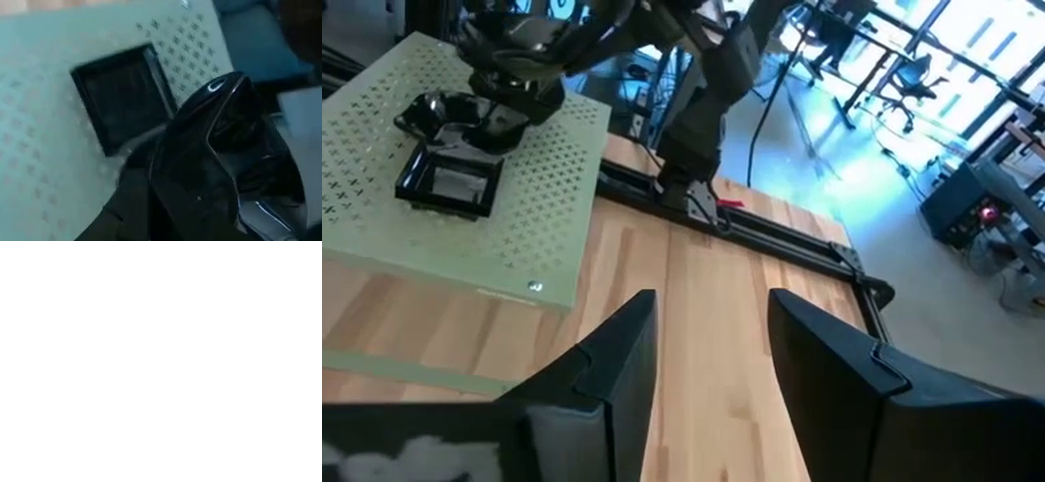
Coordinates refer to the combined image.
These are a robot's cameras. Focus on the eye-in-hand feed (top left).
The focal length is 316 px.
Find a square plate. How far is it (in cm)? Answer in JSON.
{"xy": [125, 98], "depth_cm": 21.9}
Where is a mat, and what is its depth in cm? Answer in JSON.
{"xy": [22, 147], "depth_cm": 20.1}
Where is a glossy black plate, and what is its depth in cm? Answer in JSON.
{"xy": [227, 181], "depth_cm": 12.7}
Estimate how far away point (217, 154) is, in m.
0.127
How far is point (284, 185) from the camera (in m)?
0.137
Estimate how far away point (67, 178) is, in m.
0.210
